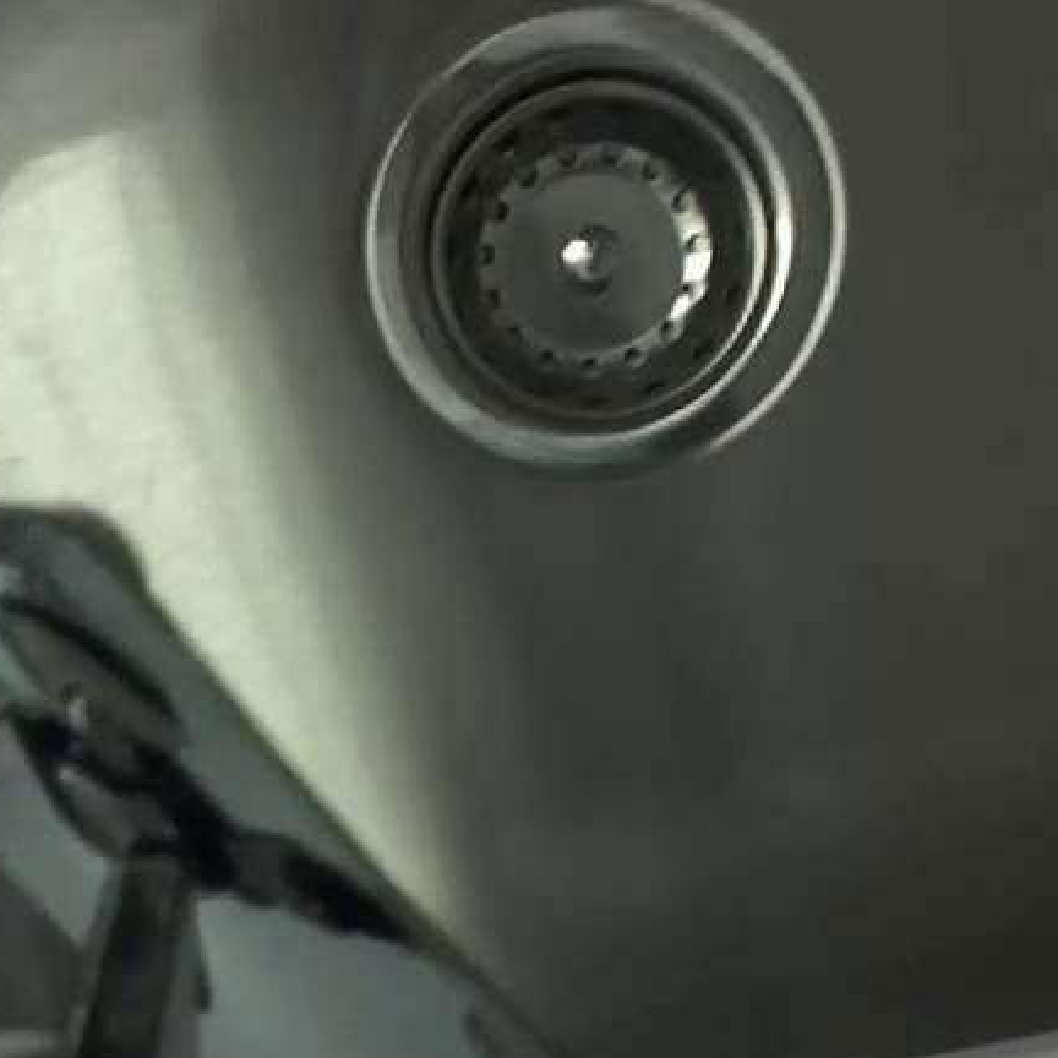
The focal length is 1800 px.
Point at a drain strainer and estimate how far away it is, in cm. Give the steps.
Position in the image: (606, 243)
Edge pixels: (370, 279), (839, 191)
Apparent span = √((839 - 370)² + (279 - 191)²) = 477 px
Real span ≈ 11.7 cm
Depth = focal length · real span / apparent span = 1800 · 11.7 / 477 = 44.2 cm
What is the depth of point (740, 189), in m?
0.445
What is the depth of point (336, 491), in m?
0.458
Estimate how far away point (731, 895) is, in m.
0.455
